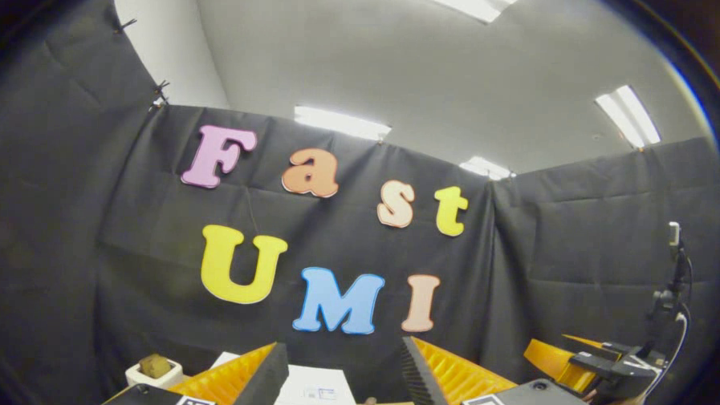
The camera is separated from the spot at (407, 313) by 1.11m.
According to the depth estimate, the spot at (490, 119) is 2.63m from the camera.
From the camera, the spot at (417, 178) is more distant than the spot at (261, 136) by 0.18m.
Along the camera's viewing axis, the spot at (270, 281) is 0.97m out.
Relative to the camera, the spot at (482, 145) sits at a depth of 3.17m.
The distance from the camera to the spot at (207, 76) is 2.42m.
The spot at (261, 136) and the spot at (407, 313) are 1.22m apart.
